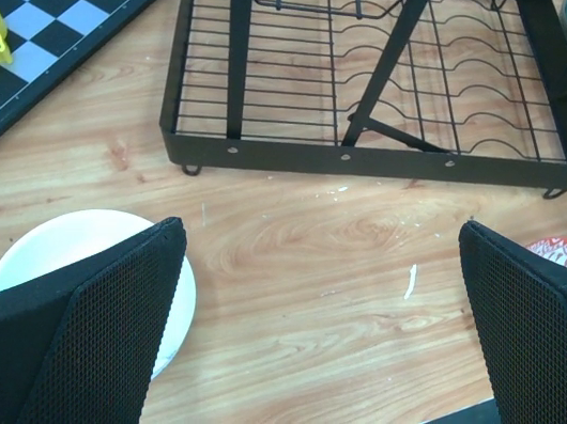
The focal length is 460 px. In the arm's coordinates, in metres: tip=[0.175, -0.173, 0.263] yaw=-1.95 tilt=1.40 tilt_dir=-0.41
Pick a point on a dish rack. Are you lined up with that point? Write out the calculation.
Dish rack: at (340, 56)
Going straight down, the gripper lands at: (262, 352)
Gap right in the image ≈ 0.061 m
Gap up in the image ≈ 0.317 m
Image right, in the arm's axes = (cos(yaw), sin(yaw)) = (cos(-1.95), sin(-1.95)) = (-0.370, -0.929)
Image up, in the arm's axes = (-sin(yaw), cos(yaw)) = (0.929, -0.370)
Move = gap right × image right + gap up × image up = 0.061 × (-0.370, -0.929) + 0.317 × (0.929, -0.370) = (0.272, -0.174) m
Target = tip + move = (0.175, -0.173) + (0.272, -0.174) = (0.447, -0.347) m
Length of the move = √(0.272² + (-0.174)²) = 0.323 m
Lined up (within 0.02 m)? 0.323 ≥ 0.02, so no
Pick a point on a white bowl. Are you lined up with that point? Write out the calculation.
White bowl: at (81, 232)
Going straight down, the gripper lands at: (262, 352)
Gap right in the image ≈ -0.130 m
Gap up in the image ≈ 0.056 m
Image right, in the arm's axes = (cos(yaw), sin(yaw)) = (cos(-1.95), sin(-1.95)) = (-0.370, -0.929)
Image up, in the arm's axes = (-sin(yaw), cos(yaw)) = (0.929, -0.370)
Move = gap right × image right + gap up × image up = -0.130 × (-0.370, -0.929) + 0.056 × (0.929, -0.370) = (0.100, 0.100) m
Target = tip + move = (0.175, -0.173) + (0.100, 0.100) = (0.275, -0.073) m
Length of the move = √(0.100² + 0.100²) = 0.141 m
Lined up (within 0.02 m)? 0.141 ≥ 0.02, so no
